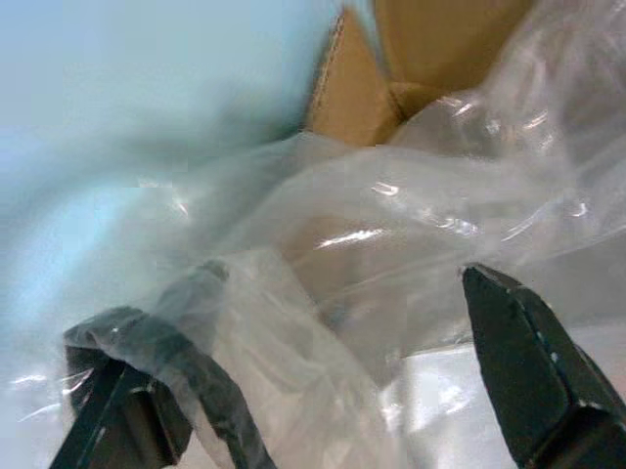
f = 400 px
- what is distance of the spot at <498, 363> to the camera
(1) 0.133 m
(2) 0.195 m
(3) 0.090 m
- 3
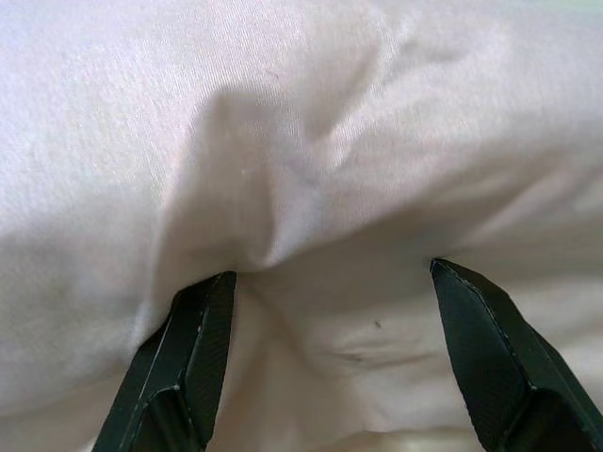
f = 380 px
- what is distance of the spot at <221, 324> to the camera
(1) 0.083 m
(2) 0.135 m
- 1
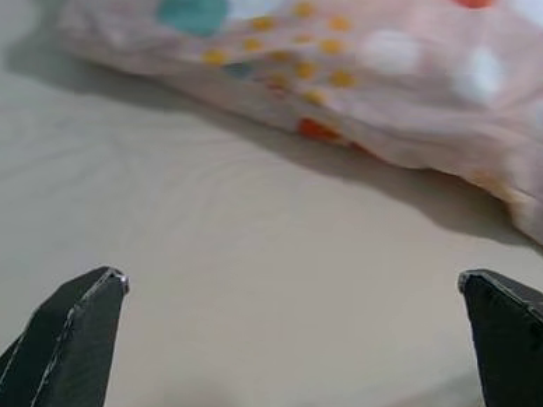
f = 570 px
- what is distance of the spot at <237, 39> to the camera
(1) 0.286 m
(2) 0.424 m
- 2
